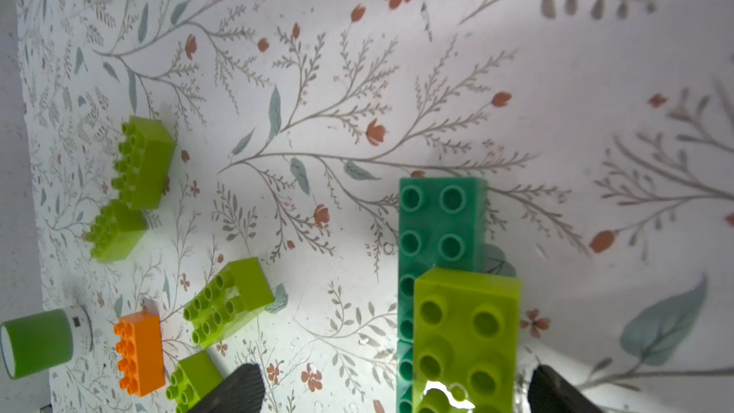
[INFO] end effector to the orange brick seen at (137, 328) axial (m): 0.118
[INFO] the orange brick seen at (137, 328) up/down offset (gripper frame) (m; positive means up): -0.100
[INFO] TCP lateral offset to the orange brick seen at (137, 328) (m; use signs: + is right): -0.231
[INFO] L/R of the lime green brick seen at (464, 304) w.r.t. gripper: right
